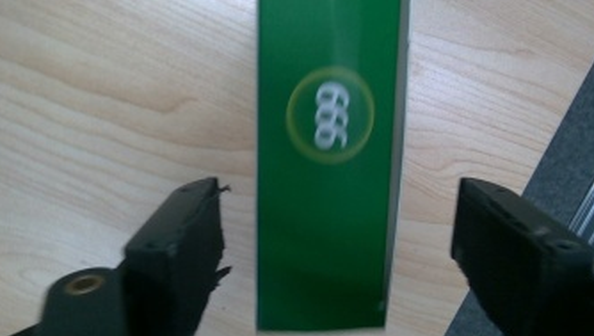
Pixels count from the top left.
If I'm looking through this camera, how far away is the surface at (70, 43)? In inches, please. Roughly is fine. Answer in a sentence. The surface at (70, 43) lies at roughly 8 inches from the camera.
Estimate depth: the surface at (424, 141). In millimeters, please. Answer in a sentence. The estimated depth of the surface at (424, 141) from the camera is 223 millimeters.
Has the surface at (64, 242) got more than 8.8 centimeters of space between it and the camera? yes
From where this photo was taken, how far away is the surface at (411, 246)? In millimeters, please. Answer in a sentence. From the viewpoint of this photo, the surface at (411, 246) is 234 millimeters away.
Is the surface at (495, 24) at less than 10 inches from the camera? yes
